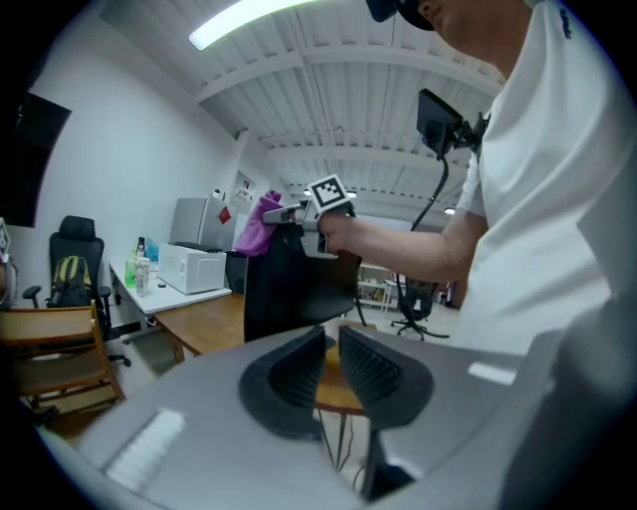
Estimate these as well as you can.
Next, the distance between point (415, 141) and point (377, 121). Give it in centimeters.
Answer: 61
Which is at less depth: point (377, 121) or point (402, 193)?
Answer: point (377, 121)
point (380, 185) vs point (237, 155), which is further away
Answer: point (380, 185)
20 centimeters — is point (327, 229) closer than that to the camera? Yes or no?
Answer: No.
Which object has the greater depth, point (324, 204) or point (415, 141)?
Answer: point (415, 141)
